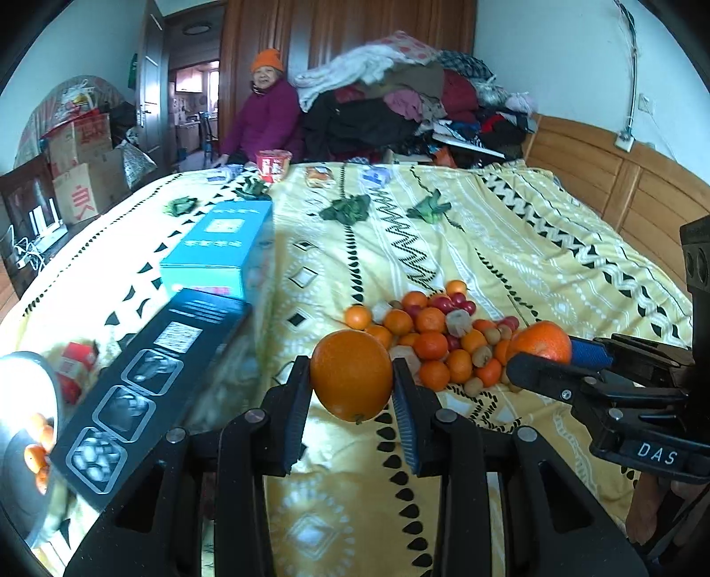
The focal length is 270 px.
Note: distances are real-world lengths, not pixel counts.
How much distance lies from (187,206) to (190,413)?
720mm

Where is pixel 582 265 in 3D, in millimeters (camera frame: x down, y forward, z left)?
(-80, 530, -601)

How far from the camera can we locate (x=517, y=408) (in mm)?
276

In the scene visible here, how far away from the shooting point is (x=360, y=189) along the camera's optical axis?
3.010 feet

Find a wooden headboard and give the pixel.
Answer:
(644, 200)

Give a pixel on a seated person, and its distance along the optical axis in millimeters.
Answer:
(266, 116), 1211 millimeters

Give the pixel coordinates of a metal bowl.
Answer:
[23,437]

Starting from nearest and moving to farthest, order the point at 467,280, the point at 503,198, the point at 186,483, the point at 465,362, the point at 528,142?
the point at 186,483, the point at 465,362, the point at 467,280, the point at 503,198, the point at 528,142

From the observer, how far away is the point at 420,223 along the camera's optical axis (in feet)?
2.349

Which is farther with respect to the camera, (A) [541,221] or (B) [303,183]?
(B) [303,183]

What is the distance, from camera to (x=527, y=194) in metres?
0.836

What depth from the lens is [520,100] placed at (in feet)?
3.290

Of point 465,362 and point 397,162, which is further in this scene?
point 397,162

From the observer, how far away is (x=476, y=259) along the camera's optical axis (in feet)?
1.825

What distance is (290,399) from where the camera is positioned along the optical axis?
86mm

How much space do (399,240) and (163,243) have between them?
54.1 cm

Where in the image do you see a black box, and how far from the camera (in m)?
(151,386), 0.120 m

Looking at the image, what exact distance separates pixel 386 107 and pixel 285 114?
551 millimetres

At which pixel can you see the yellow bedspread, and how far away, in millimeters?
(510, 249), 625 millimeters

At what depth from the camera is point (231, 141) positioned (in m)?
1.392

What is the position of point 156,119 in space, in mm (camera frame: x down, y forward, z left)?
(-1560, 1549, 1750)

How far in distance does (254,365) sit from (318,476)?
0.393 feet

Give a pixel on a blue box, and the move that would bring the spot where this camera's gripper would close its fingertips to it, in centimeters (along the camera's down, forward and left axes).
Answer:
(222, 253), offset (-7.2, 8.8, 11.5)
